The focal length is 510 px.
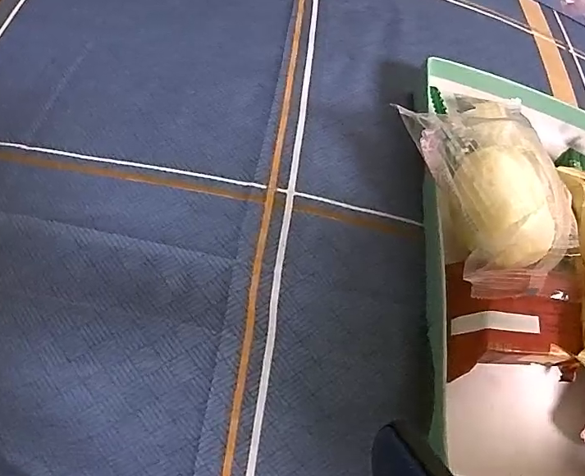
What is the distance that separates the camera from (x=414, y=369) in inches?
8.75

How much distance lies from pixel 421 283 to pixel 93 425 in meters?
0.16

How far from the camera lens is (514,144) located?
0.726 feet

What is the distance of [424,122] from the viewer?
23.0 centimetres

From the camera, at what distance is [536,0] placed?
1.361 feet

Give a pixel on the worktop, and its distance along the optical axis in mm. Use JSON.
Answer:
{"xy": [92, 231], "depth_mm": 221}

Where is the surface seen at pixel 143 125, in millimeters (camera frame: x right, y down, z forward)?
(-76, -61, 255)

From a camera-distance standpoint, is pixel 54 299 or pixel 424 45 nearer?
pixel 54 299

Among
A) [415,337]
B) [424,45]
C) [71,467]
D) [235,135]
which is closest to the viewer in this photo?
[71,467]

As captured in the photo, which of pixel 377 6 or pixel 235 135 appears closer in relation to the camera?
pixel 235 135

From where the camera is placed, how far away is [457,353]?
0.21m

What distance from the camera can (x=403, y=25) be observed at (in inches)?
13.35

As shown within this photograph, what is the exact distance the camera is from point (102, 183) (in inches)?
9.20

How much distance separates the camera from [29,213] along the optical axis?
218 millimetres

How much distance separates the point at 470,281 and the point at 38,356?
19.2 cm

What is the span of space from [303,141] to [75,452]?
0.623ft

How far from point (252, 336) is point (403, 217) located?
0.10m

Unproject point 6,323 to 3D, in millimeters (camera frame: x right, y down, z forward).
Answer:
(-124, 37, 192)
